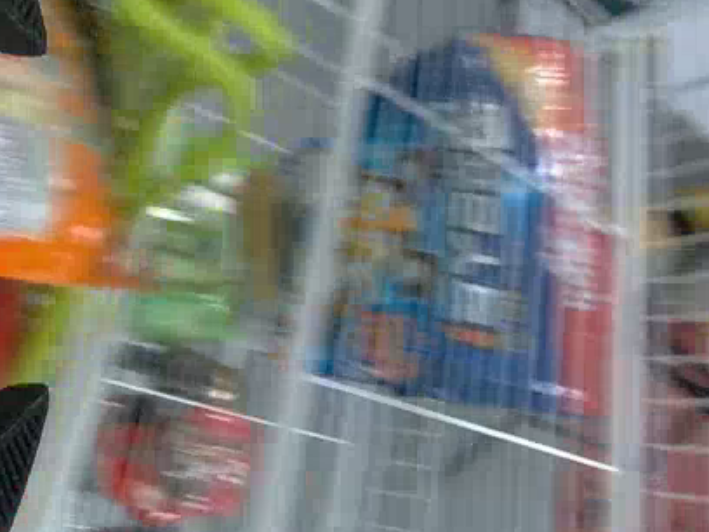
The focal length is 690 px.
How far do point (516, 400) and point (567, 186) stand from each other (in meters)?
0.153

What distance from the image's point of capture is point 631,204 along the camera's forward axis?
0.510 metres

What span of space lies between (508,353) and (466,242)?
0.258 ft

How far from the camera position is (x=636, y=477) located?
44.6cm

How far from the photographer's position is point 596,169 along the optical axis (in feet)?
1.665

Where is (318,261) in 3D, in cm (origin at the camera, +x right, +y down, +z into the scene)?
(-1.7, -0.2, 32.4)

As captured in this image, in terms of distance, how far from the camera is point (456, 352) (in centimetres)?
46.2

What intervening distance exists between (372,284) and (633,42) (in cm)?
29.8

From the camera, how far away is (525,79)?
0.496 metres

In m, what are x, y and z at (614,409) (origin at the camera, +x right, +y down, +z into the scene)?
(0.167, 0.092, 0.458)

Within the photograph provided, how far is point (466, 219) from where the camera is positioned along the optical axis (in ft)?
1.556

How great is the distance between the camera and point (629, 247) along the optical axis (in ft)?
1.630

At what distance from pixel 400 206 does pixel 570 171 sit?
123 millimetres

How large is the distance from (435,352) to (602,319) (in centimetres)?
11.9

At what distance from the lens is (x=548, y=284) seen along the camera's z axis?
476mm

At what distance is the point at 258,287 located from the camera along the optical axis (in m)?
0.558

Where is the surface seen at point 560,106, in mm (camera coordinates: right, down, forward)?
(149, -116, 500)

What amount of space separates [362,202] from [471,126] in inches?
3.87
